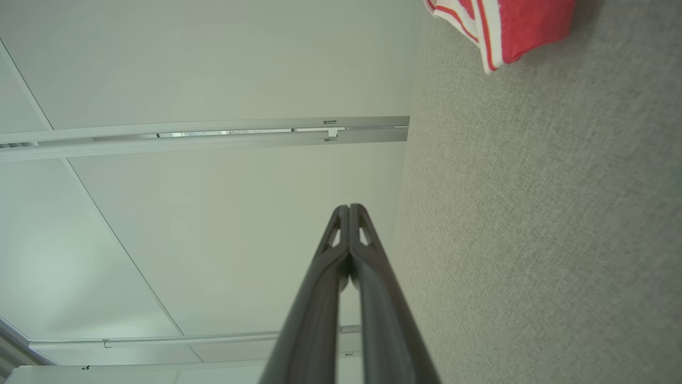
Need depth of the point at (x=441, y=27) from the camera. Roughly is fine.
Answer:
Its depth is about 11 inches.
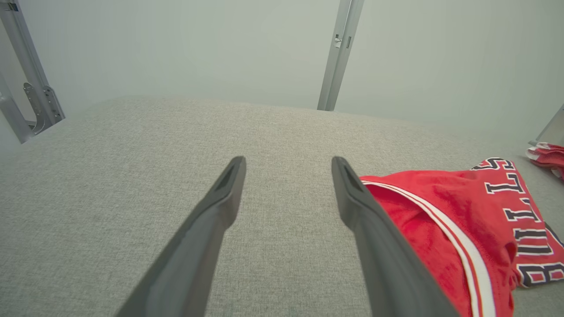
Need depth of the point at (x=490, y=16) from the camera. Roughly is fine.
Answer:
Its depth is about 26 inches.
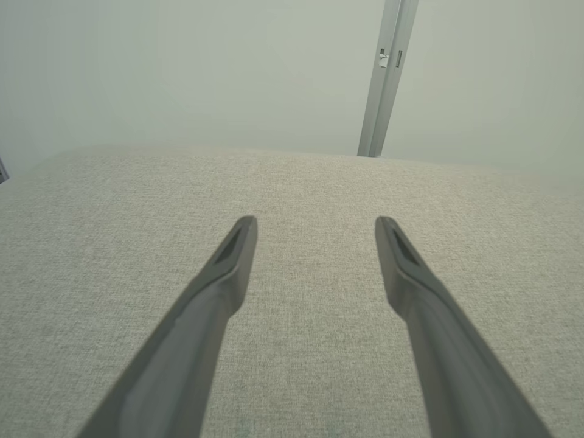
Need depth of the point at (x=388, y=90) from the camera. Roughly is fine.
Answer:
Its depth is about 27 inches.
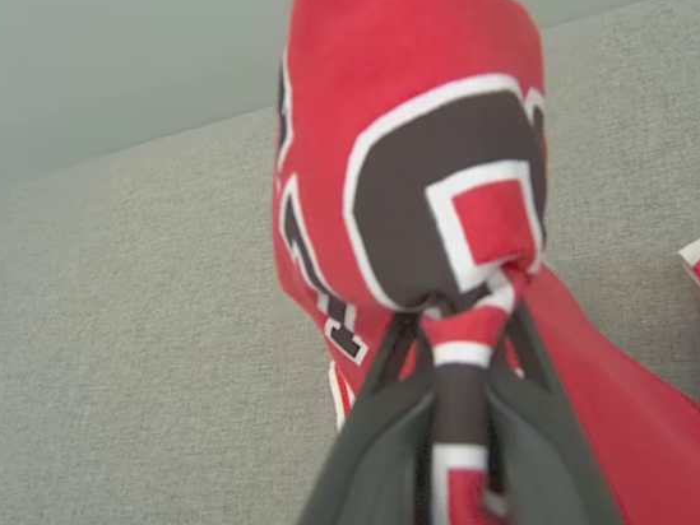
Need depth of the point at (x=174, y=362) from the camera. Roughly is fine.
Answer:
Its depth is about 14 inches.
